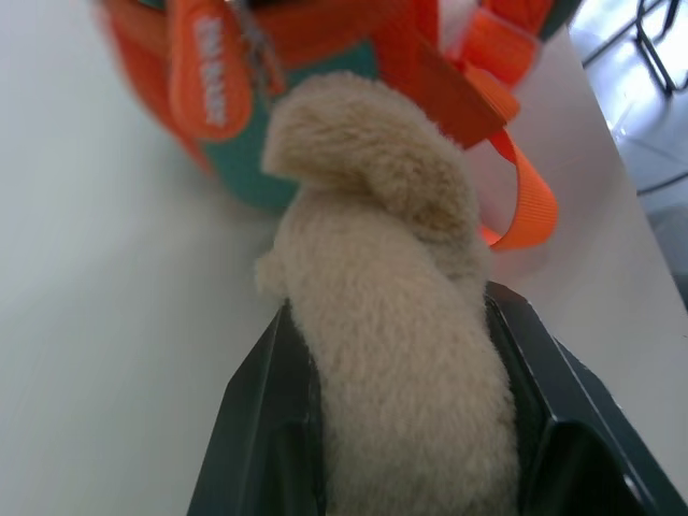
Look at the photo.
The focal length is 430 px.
The surface at (527, 377) sits 6.2 centimetres from the camera.
From where the picture was taken, the surface at (335, 485) is about 6.0 centimetres away.
A straight line from the surface at (354, 315) to the surface at (412, 337) would be 0.9 centimetres long.
